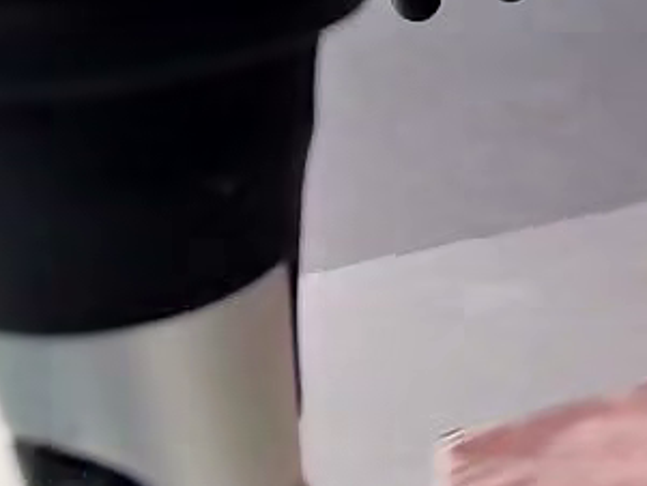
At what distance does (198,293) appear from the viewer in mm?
57

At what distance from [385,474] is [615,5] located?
38.37 inches

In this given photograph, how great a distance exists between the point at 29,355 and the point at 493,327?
3.843 ft

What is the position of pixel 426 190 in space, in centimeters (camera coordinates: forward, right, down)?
(143.0, 23.0, -11.7)

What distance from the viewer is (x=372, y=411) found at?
3.602 ft

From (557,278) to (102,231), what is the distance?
50.26 inches

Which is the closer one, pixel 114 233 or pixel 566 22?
pixel 114 233

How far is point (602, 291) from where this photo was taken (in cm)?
113.8

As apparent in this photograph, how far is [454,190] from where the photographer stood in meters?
1.42

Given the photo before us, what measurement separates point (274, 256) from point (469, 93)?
4.390 feet

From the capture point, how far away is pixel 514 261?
1370mm

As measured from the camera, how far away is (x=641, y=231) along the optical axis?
1.28 m

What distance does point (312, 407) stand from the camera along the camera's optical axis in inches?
46.57

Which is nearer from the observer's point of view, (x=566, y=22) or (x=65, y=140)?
(x=65, y=140)

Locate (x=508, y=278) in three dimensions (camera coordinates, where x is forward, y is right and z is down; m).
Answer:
(1.310, 0.379, 0.075)

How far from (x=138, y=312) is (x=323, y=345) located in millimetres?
1319

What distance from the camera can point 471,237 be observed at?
4.812 ft

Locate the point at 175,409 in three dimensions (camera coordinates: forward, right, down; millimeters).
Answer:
(61, -12, 14)

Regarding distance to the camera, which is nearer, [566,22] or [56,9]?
[56,9]

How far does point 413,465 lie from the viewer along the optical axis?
0.95 m

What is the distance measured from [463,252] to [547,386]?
0.56 meters
